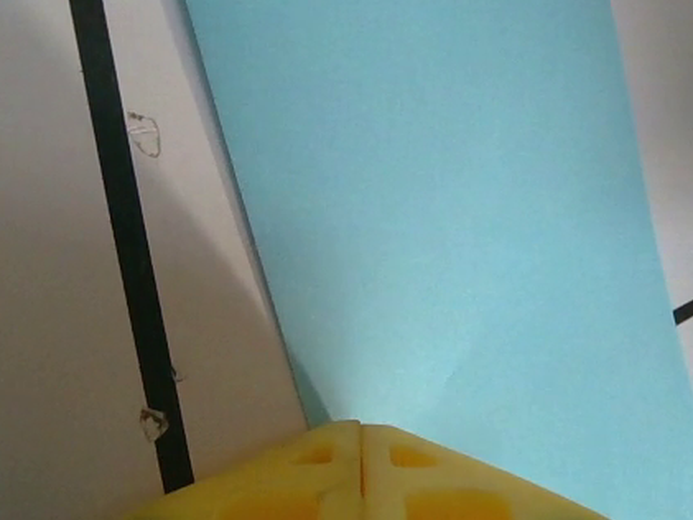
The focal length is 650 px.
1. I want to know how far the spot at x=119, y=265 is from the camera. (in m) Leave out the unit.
0.078
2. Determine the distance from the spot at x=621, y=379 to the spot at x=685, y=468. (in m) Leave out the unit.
0.036
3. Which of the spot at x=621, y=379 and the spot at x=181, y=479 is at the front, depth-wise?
spot at x=181, y=479
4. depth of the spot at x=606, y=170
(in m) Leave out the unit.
0.138
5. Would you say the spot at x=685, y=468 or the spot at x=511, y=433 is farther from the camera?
spot at x=685, y=468
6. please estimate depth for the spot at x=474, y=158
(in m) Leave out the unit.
0.114
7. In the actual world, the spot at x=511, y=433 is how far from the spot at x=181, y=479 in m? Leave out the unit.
0.063
